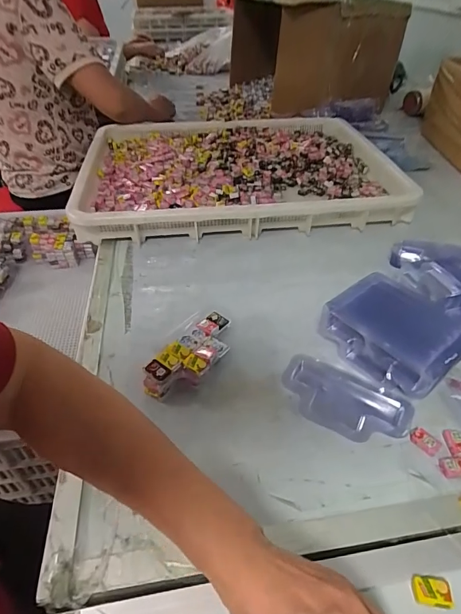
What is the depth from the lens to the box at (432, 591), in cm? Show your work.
Opposite edges: (412, 592), (451, 592)
Real size across the view ≈ 3.1 cm
Apparent size = 451 - 412 = 39 px
Focal length ≈ 390 px
Depth = focal length * real size / apparent size = 390 * 3.1 / 39 = 31.0 cm
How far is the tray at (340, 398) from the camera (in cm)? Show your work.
Opposite edges: (282, 376), (408, 430)
Real size across the view ≈ 15.3 cm
Apparent size = sqrt((408 - 282)^2 + (430 - 376)^2) = 137 px
Depth = focal length * real size / apparent size = 390 * 15.3 / 137 = 43.6 cm
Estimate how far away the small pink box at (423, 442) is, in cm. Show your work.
Opposite edges: (411, 430), (438, 452)
Real size across the view ≈ 3.6 cm
Apparent size = sqrt((438 - 411)^2 + (452 - 430)^2) = 35 px
Depth = focal length * real size / apparent size = 390 * 3.6 / 35 = 40.1 cm
